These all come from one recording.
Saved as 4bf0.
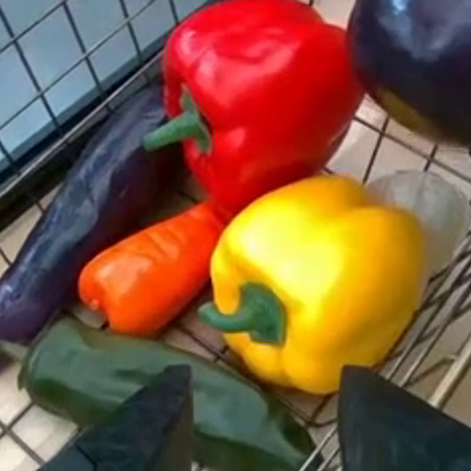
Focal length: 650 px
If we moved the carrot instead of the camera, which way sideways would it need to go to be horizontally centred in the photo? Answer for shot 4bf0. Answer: right
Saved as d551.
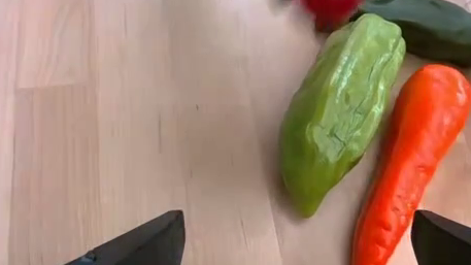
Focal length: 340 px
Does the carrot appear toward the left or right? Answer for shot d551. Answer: right
